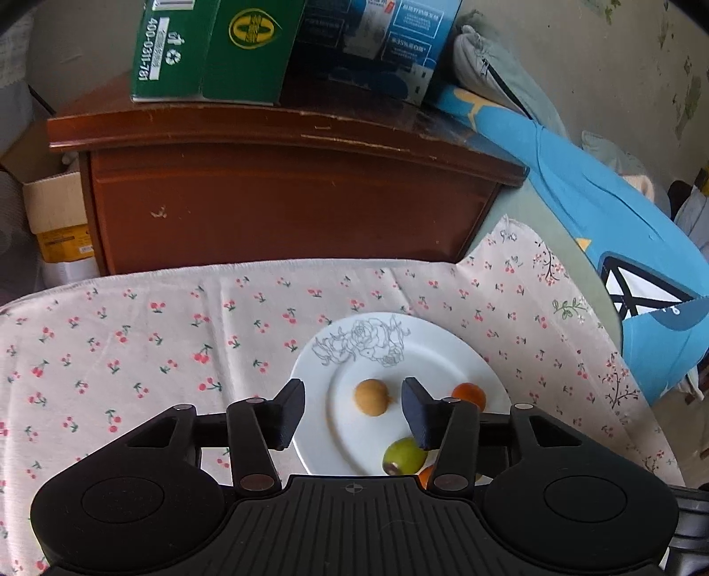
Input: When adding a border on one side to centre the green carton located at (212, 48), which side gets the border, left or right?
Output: left
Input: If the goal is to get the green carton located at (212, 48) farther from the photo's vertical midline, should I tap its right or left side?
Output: right
